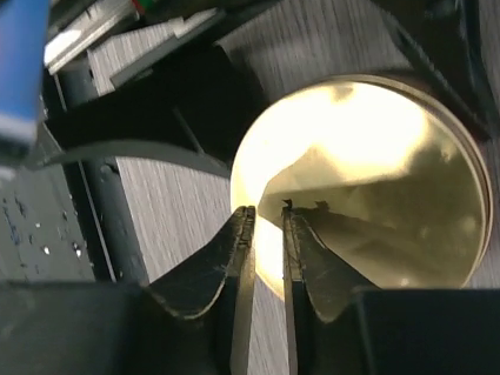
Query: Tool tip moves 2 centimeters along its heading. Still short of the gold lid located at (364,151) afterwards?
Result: no
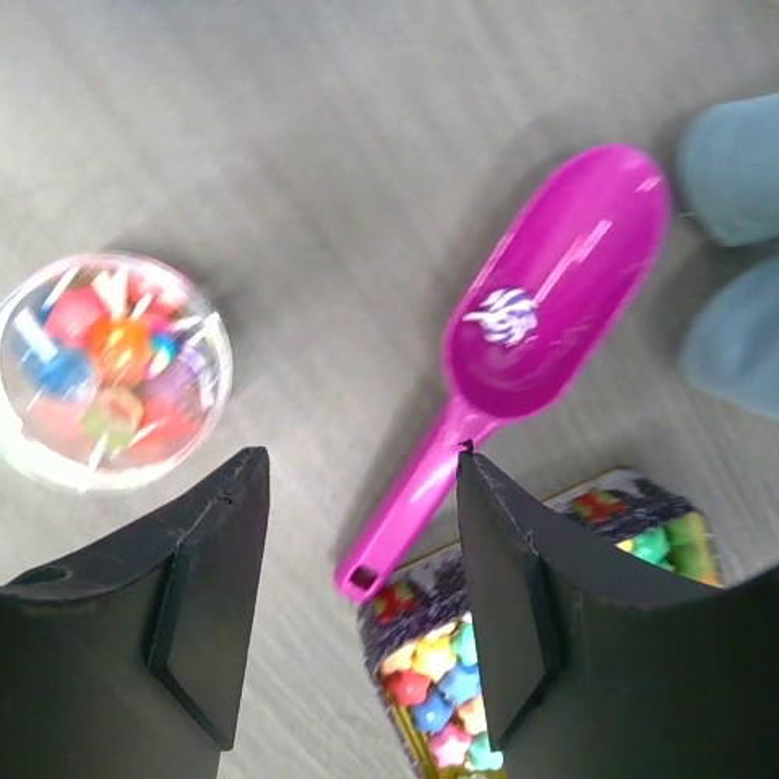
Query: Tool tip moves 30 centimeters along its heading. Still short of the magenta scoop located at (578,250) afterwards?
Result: no
